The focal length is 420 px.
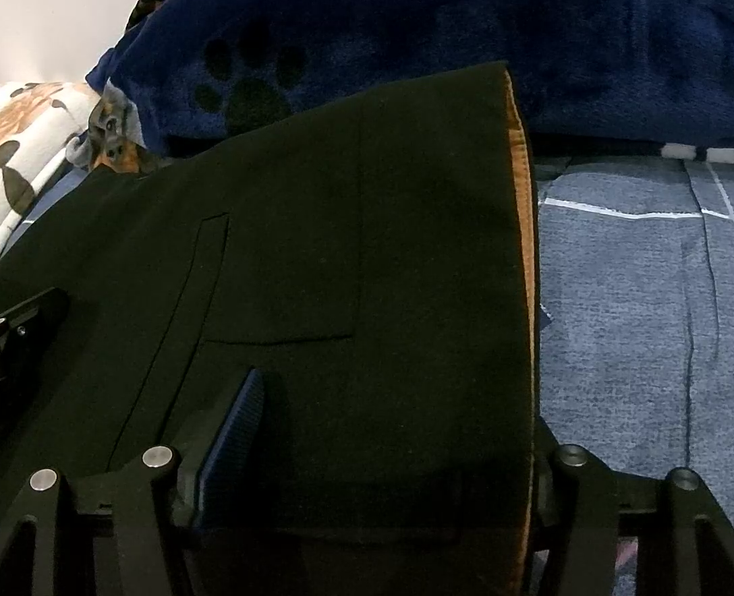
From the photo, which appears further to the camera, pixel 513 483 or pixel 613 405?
pixel 613 405

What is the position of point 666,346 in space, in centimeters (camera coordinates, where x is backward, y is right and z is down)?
(-11.6, 10.4, 1.9)

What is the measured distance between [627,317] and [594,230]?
4.3 centimetres

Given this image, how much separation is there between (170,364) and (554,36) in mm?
189

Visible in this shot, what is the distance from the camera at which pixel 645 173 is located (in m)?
0.161

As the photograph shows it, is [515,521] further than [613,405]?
No

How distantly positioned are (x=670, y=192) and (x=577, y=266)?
0.071 metres

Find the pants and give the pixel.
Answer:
[333,216]

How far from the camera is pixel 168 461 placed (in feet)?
0.231

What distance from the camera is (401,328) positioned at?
101mm

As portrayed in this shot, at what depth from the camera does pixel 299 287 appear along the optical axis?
12.2 centimetres

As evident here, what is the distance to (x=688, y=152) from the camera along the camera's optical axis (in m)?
0.144

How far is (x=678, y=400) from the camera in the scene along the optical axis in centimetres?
10.5

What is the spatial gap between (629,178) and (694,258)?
0.054 meters

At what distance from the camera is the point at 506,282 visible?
3.74 inches

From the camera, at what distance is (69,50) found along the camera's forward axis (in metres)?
0.450

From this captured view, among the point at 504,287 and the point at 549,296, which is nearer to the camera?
the point at 504,287

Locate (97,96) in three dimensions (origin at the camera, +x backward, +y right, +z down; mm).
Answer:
(-438, -379, -274)
